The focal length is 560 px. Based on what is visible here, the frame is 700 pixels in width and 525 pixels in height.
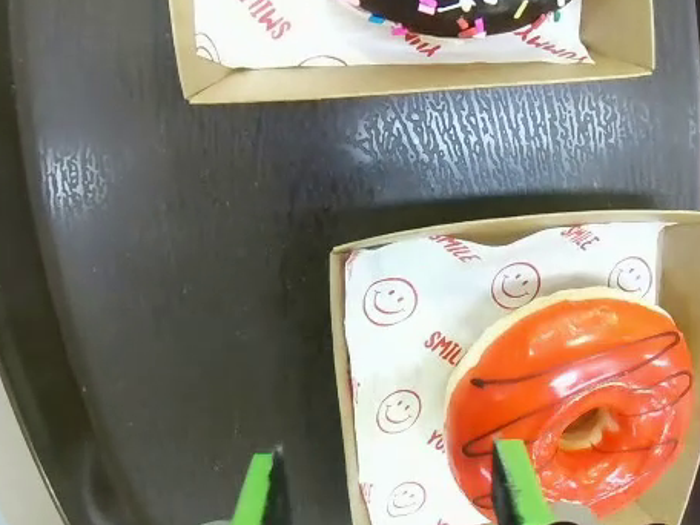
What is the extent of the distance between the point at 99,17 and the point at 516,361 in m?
0.180

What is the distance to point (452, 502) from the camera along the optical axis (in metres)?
0.208

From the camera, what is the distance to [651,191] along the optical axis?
18.1cm

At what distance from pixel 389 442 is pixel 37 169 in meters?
0.166

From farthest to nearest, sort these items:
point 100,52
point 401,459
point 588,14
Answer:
point 401,459, point 100,52, point 588,14

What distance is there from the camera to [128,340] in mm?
200

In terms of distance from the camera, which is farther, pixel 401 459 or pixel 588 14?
pixel 401 459

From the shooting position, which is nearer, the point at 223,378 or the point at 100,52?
the point at 100,52

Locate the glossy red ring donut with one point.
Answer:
(570,406)

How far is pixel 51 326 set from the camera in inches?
7.73

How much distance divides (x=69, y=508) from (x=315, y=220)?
0.522 feet

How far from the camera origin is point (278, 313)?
0.195 metres

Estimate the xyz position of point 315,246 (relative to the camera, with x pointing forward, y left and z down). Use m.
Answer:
(0.188, 0.012, -0.006)

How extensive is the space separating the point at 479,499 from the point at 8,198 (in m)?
0.200

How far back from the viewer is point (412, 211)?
185 millimetres

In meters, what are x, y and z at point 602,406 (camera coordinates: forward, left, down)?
(0.162, -0.081, 0.046)

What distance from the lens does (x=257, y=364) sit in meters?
0.201

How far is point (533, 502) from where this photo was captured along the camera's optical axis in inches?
4.11
